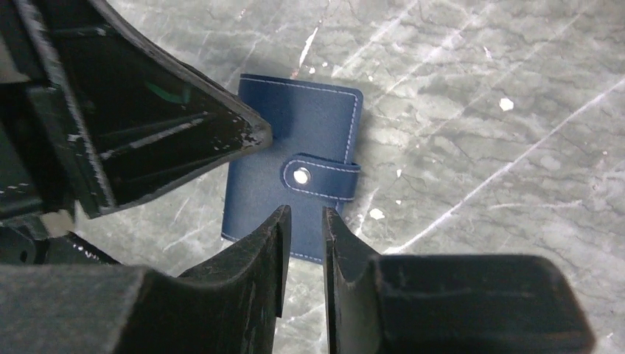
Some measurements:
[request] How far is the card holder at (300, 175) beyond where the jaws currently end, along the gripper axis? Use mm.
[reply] 35
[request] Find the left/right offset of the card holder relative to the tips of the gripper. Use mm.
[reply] left: 5
